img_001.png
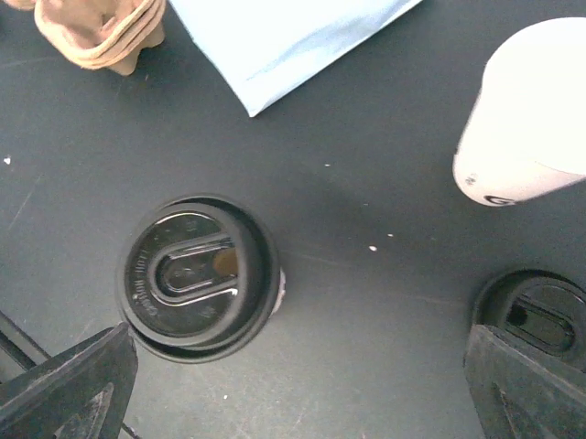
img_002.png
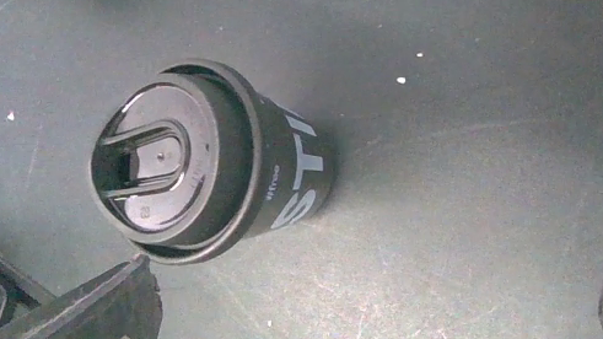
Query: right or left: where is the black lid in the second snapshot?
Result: Left
